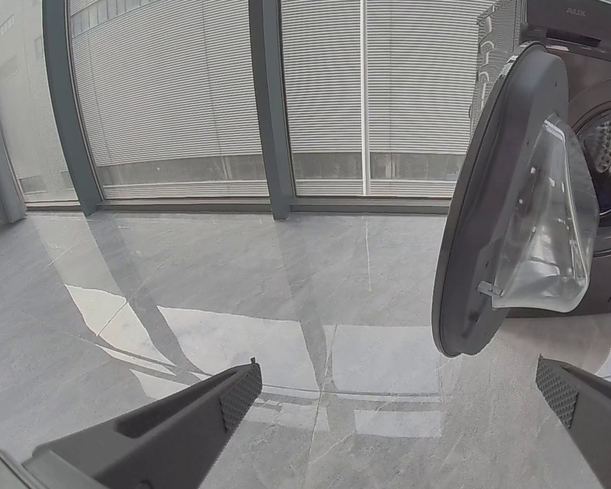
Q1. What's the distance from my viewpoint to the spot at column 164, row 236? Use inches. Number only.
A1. 57.6

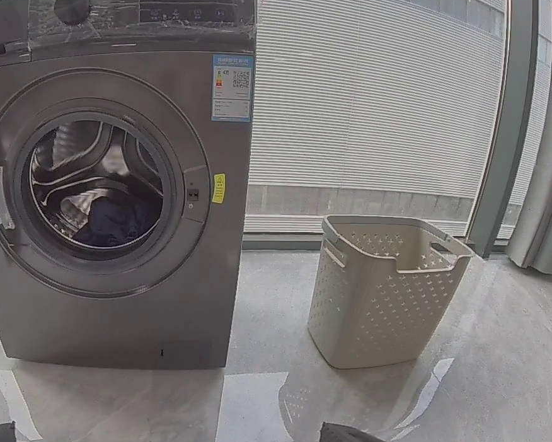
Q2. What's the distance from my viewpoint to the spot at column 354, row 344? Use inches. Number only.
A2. 32.6

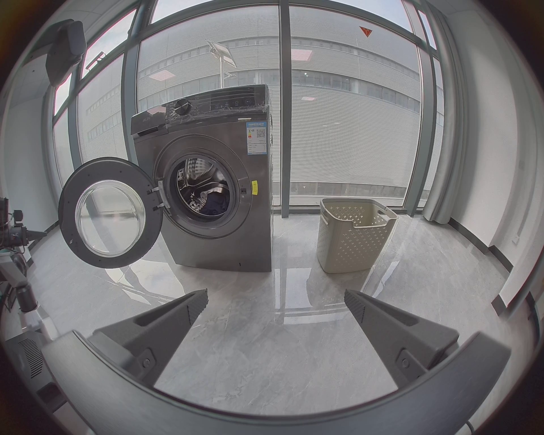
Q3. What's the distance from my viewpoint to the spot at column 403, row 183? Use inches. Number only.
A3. 50.3

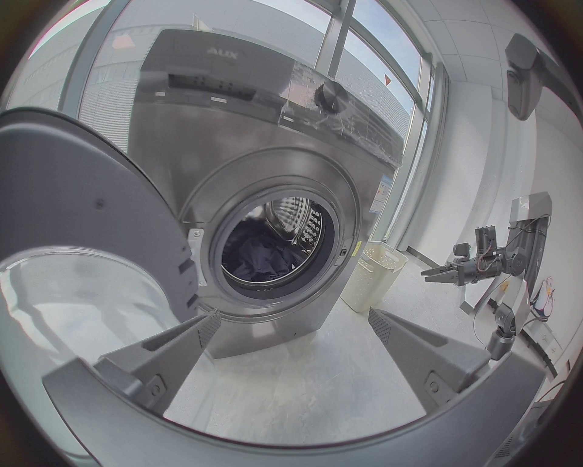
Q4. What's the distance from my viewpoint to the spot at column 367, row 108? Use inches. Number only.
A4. 10.0

